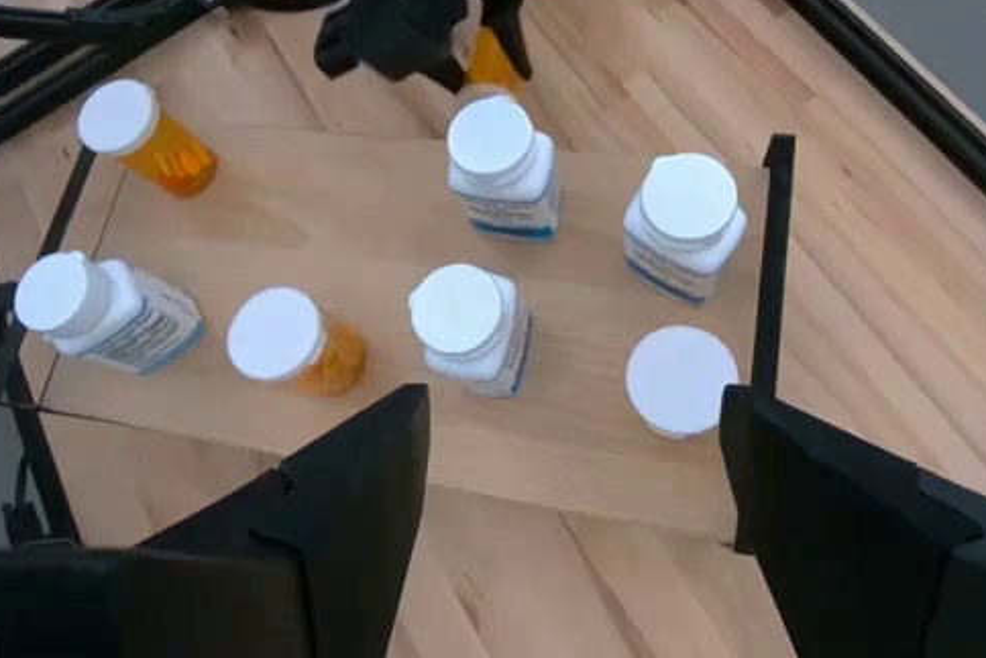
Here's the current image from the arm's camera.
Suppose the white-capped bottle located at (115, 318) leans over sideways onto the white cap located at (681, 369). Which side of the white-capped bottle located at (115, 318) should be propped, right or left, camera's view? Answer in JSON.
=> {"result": "right"}
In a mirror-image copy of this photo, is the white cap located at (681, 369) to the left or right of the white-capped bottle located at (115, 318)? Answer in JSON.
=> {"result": "left"}
